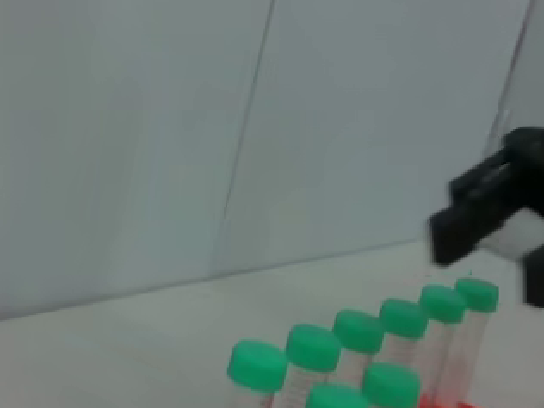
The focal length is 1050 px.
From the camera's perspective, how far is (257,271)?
0.85 metres

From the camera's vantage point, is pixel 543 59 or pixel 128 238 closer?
pixel 128 238

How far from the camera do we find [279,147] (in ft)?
2.66

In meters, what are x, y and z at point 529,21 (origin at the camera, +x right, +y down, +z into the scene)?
(0.243, -0.175, 1.040)

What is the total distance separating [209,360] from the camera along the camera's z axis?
666mm

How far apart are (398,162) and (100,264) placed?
0.35m

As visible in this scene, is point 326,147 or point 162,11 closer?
point 162,11

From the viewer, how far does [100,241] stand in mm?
694

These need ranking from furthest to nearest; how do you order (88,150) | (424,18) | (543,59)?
(543,59), (424,18), (88,150)

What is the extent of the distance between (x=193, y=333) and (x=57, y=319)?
0.303 ft

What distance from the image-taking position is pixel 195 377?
0.64 m

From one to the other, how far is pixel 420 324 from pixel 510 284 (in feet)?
1.72

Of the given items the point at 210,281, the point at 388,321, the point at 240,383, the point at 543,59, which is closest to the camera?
the point at 240,383

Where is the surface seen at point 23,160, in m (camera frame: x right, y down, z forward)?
(-0.149, -0.026, 0.617)

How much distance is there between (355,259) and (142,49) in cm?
35.1

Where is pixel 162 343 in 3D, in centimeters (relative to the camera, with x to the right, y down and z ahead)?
(-7.0, 9.0, 67.2)

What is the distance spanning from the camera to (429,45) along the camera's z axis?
92.5 cm

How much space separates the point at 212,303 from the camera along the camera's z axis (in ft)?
2.48

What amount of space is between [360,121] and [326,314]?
0.18 m

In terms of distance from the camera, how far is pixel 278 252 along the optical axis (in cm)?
86.2

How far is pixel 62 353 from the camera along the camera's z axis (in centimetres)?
62.5

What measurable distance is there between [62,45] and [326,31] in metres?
0.26

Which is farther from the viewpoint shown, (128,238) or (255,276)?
(255,276)
